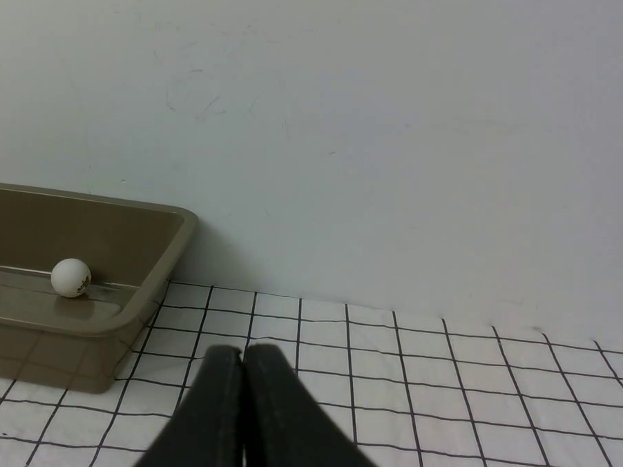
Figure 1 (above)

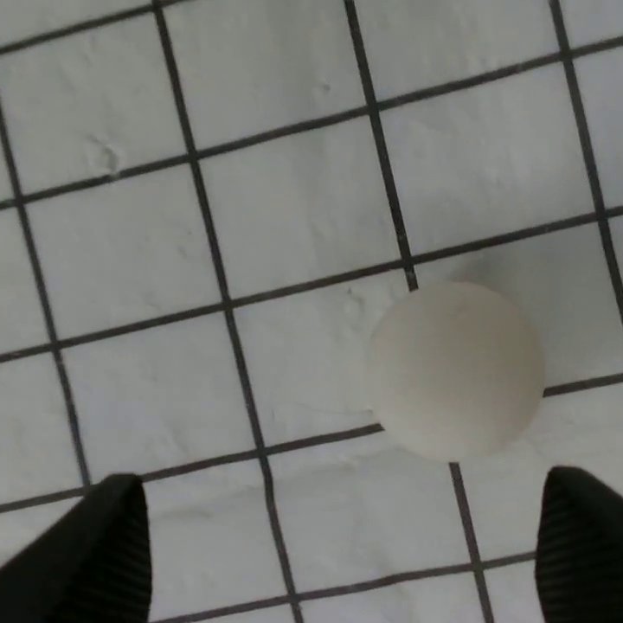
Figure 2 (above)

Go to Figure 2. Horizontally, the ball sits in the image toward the right.
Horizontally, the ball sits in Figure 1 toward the left.
